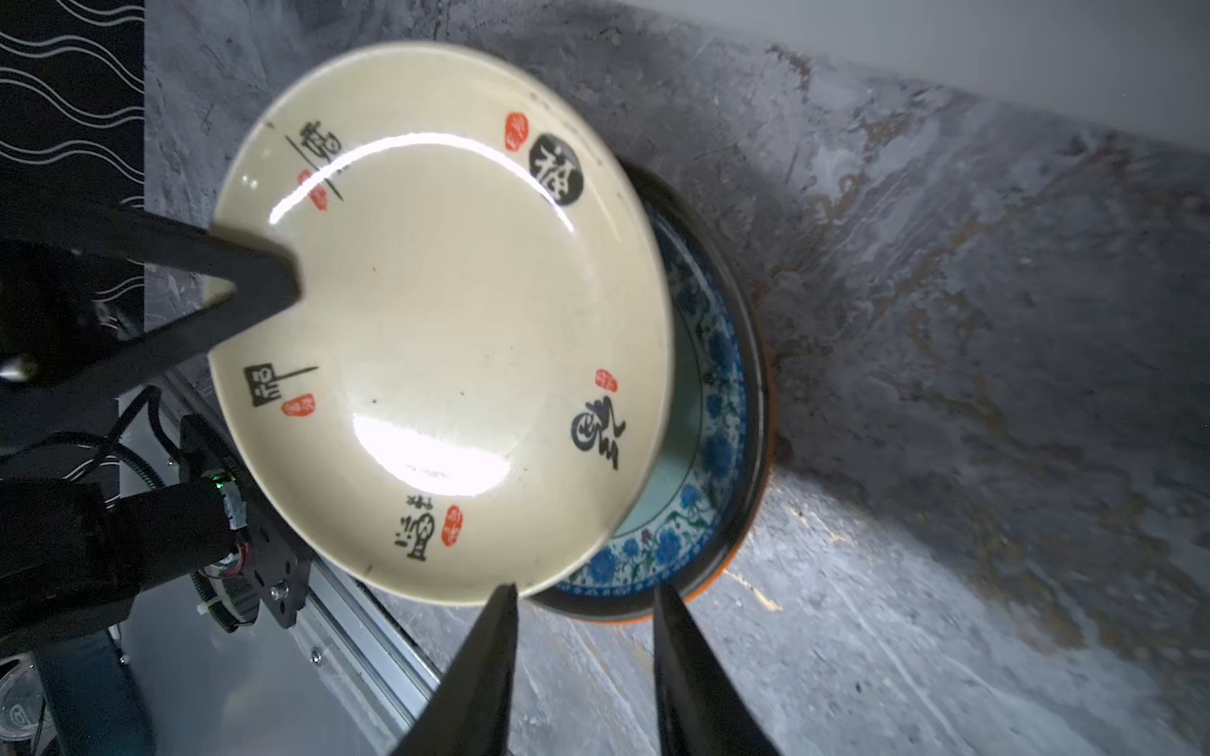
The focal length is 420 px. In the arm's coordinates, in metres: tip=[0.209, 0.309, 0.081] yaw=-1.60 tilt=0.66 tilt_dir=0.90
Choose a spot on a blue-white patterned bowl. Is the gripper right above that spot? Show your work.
Blue-white patterned bowl: at (678, 537)
Going straight down, the gripper lands at: (663, 517)
Offset right in the picture: about 0.006 m
Offset up in the picture: about -0.004 m
Picture right, in the arm's axes = (cos(yaw), sin(yaw)) = (cos(-1.60), sin(-1.60)) = (-0.029, -1.000)
Picture up, in the arm's axes = (-sin(yaw), cos(yaw)) = (1.000, -0.029)
Move = offset right * picture right + offset up * picture up = 0.006 * (-0.029, -1.000) + (-0.004) * (1.000, -0.029) = (-0.004, -0.006) m
New position = tip + move = (0.209, 0.309) + (-0.004, -0.006) = (0.205, 0.303) m
Length of the move = sqrt((-0.004)^2 + (-0.006)^2) = 0.007 m
Lined up (within 0.02 m)? 0.007 < 0.02, so yes
